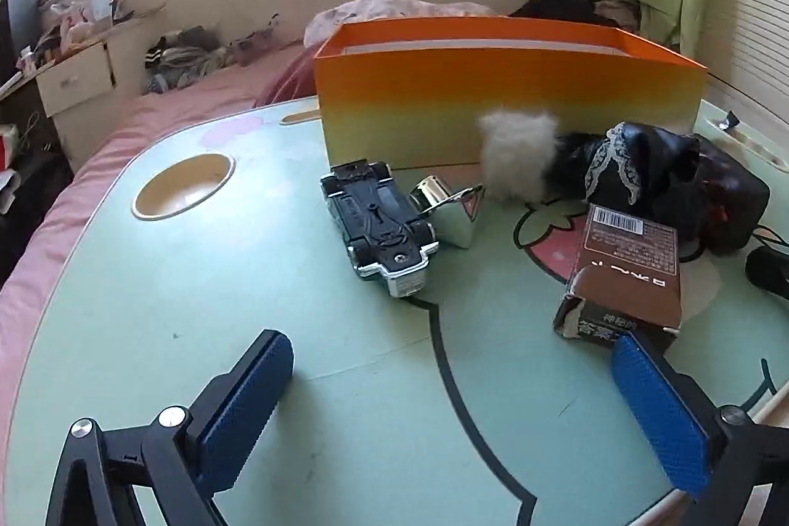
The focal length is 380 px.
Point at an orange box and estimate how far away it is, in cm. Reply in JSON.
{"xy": [406, 90], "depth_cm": 17.6}
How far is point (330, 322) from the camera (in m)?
0.125
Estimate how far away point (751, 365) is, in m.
0.102
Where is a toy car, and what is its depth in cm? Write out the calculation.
Location: (389, 240)
Endpoints: (344, 242), (418, 211)
Span in pixels = √((418 − 344)² + (242 − 211)²) = 80 px
True span ≈ 2.9 cm
Distance from the camera = focal length × true span ÷ span in pixels = 380 × 2.9 ÷ 80 = 13.8 cm
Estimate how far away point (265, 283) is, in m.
0.138
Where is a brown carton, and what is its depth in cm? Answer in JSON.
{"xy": [625, 285], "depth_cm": 11.2}
